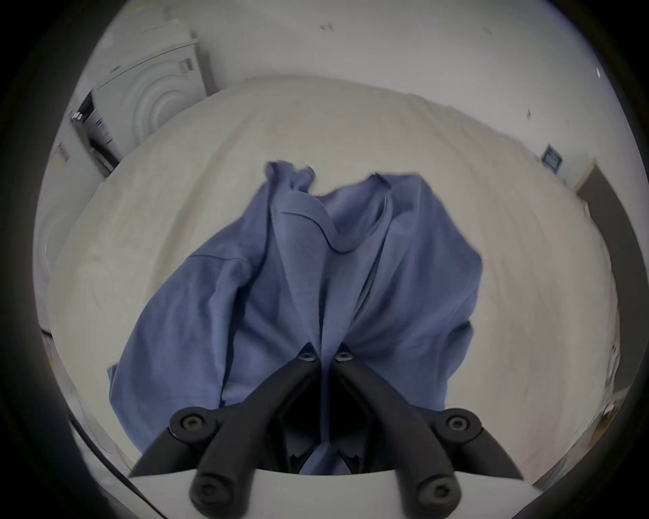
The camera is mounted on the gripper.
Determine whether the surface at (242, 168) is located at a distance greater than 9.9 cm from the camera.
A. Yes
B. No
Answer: A.
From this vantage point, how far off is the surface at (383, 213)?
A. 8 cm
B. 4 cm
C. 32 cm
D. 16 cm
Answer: D.
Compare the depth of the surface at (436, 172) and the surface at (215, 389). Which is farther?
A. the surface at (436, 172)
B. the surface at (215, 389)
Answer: A.
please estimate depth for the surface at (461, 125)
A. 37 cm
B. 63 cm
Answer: A.
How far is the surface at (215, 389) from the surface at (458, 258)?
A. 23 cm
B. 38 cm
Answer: A.
